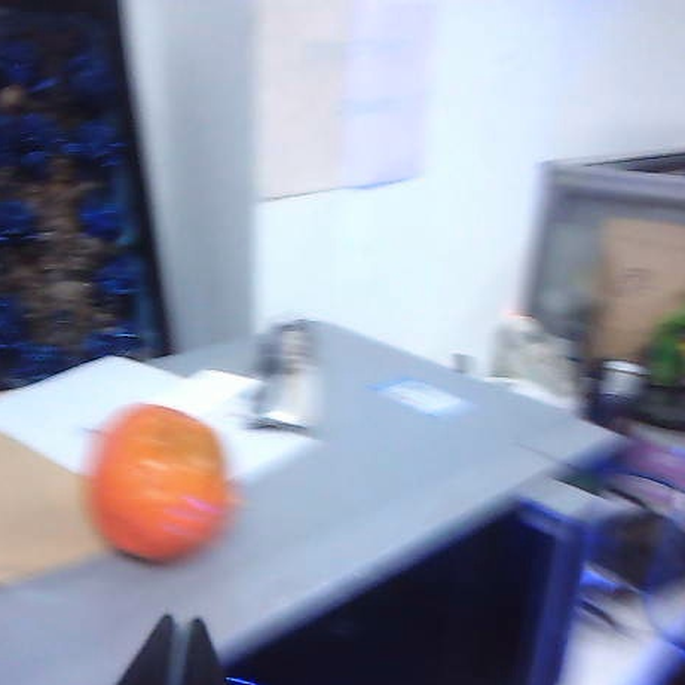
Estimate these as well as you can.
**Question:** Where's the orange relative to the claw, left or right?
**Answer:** Left for the orange.

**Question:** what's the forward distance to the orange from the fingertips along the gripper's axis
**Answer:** About 18.1 centimetres along the axis.

